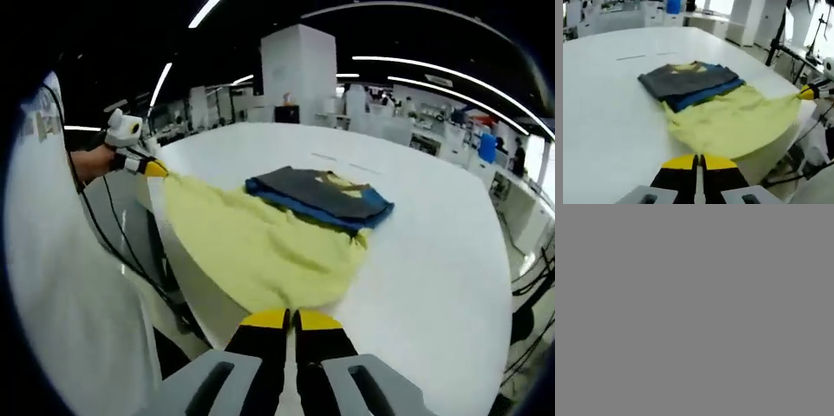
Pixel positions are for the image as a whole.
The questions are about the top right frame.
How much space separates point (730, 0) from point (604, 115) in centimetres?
567.8

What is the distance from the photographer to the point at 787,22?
60.3 centimetres

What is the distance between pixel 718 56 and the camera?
650 millimetres

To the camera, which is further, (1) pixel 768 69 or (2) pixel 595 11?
(2) pixel 595 11

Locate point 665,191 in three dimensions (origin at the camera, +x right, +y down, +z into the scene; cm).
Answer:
(-1.8, 4.9, 6.2)

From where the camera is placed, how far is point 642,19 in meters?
0.94

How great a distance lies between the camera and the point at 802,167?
0.60m

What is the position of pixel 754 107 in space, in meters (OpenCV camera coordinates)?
(0.154, 0.017, 0.352)

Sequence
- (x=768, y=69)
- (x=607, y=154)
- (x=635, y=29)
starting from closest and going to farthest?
1. (x=607, y=154)
2. (x=768, y=69)
3. (x=635, y=29)

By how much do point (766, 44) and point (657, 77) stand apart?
4.92m

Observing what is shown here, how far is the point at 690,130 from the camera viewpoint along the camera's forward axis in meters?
0.26

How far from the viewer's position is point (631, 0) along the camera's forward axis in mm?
4177

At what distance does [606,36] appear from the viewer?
0.70 meters

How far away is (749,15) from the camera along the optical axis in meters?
3.28

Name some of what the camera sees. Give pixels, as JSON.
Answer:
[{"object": "round white table", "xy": [577, 125]}, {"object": "yellow garment", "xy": [734, 125]}]

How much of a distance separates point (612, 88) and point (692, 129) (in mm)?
261

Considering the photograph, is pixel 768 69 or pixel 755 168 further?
pixel 768 69

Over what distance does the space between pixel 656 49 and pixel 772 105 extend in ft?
1.75
